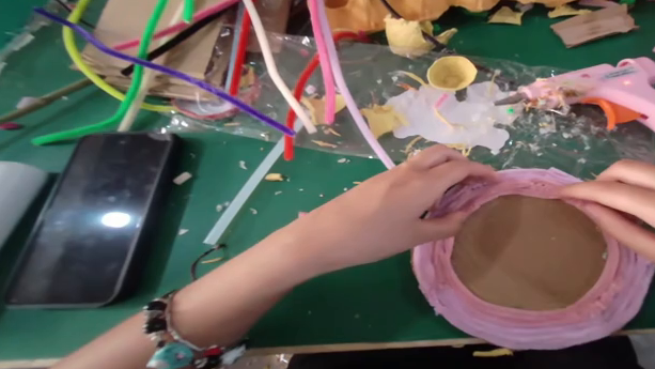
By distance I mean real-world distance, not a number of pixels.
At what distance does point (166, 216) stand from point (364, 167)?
0.15 meters

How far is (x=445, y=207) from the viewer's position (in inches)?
8.57

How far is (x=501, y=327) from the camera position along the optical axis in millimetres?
177

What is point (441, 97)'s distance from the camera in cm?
25.3

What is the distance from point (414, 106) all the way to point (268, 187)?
14.0cm

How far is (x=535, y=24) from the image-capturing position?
10.60 inches

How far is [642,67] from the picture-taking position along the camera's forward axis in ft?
0.64

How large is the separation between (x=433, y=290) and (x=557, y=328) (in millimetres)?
76

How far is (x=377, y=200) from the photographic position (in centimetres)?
17.5

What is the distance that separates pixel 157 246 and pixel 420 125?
221mm

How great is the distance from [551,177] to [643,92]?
4.10 inches

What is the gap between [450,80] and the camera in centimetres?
25.4

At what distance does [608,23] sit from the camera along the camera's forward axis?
0.792ft

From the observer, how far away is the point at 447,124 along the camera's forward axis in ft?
0.81

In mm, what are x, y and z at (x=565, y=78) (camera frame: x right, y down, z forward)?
(172, -103, 210)

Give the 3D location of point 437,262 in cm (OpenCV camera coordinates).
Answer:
(6.9, 6.5, 20.3)

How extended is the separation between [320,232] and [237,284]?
4.7 cm

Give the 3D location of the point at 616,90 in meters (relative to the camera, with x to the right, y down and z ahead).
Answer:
(0.204, -0.090, 0.195)
